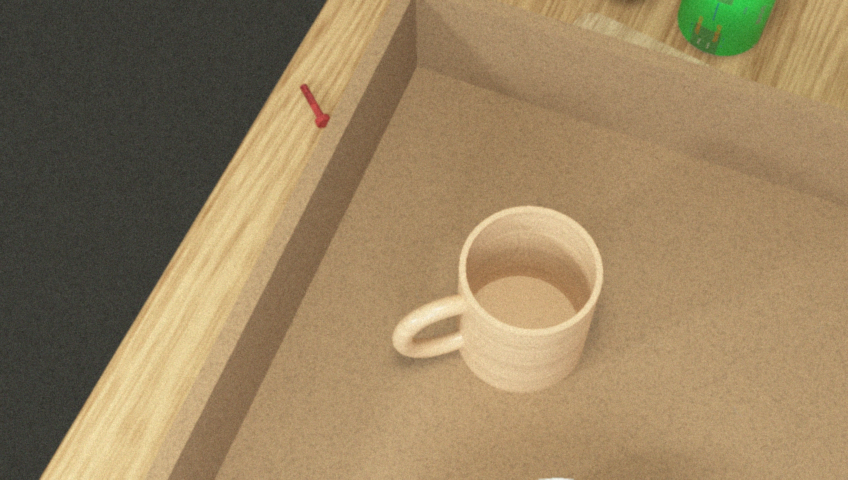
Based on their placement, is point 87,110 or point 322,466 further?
point 87,110

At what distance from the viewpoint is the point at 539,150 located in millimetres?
706

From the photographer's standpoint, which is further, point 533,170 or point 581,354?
point 533,170

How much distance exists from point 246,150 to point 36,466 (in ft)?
2.52

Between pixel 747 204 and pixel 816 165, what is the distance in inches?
1.75

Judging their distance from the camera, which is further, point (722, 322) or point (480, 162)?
point (480, 162)

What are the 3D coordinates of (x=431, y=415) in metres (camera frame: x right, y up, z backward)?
(0.004, -0.092, -0.632)

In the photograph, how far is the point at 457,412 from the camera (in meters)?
0.63

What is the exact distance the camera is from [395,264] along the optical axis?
67.2cm

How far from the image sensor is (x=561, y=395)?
2.089 feet

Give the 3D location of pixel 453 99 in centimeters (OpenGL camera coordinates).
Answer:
(1.8, 8.4, -72.3)

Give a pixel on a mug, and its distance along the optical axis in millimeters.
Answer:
(519, 290), 660 millimeters

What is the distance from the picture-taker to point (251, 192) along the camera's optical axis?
698mm

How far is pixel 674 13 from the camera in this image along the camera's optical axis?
75.6 centimetres

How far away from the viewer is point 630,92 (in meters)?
0.67

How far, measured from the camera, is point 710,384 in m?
0.64

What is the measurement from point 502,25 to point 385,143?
100 mm

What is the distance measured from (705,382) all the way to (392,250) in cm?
18.4
